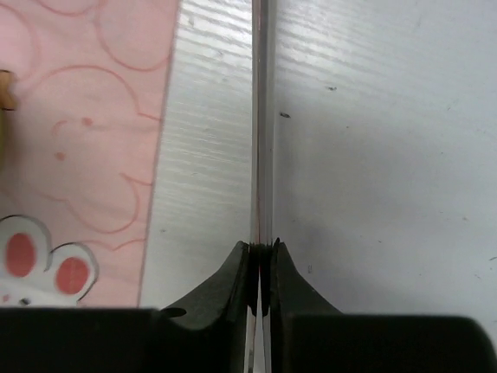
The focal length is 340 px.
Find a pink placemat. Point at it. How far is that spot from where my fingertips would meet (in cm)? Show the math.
Where the fingertips would meet: pixel (262, 250), depth ≈ 14.9 cm
Pink placemat: pixel (87, 60), depth ≈ 13.7 cm
Ahead = object depth − fingertip depth = 13.7 − 14.9 = -1.2 cm
Right of the fingertips ≈ -7.1 cm
Down from the fingertips ≈ -7.9 cm
Total distance = √(ahead² + right² + down²) = √((-1.2)² + (-7.1)² + (-7.9)²) = 10.7 cm
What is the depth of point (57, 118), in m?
0.145
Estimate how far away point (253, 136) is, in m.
0.147
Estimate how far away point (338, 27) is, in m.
0.132
